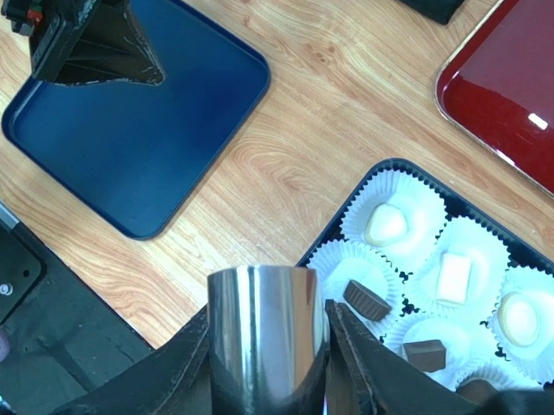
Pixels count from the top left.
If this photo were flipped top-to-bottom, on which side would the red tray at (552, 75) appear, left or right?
right
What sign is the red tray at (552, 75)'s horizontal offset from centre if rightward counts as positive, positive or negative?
positive
